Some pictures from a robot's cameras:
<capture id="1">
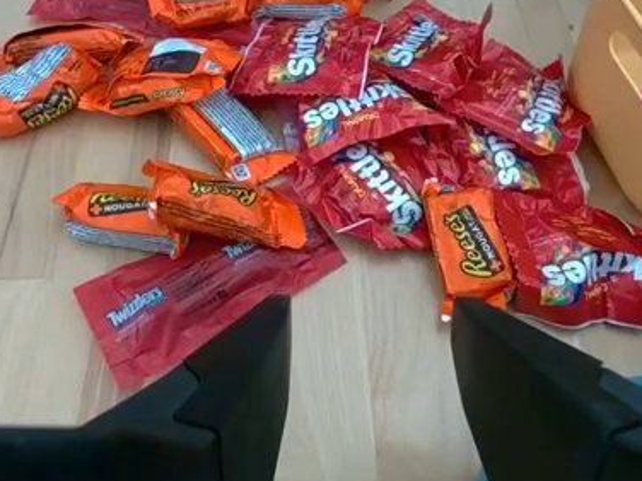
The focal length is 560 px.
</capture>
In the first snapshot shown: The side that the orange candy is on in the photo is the left.
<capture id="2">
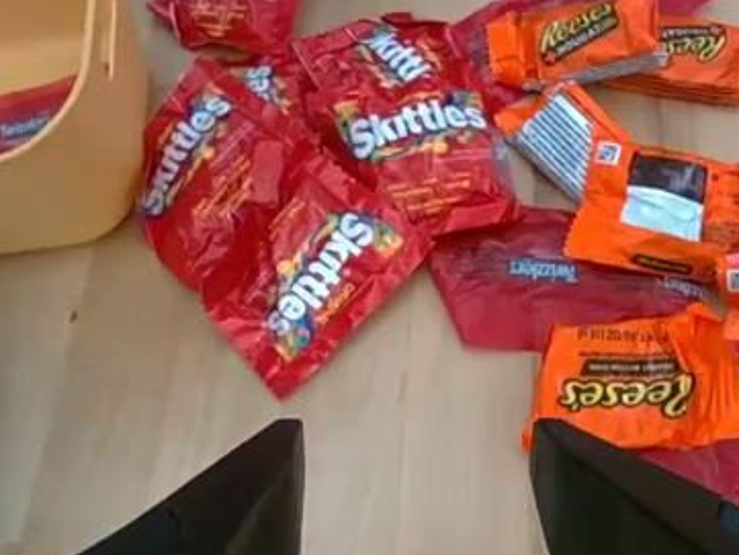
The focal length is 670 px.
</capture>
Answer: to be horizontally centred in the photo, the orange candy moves left.
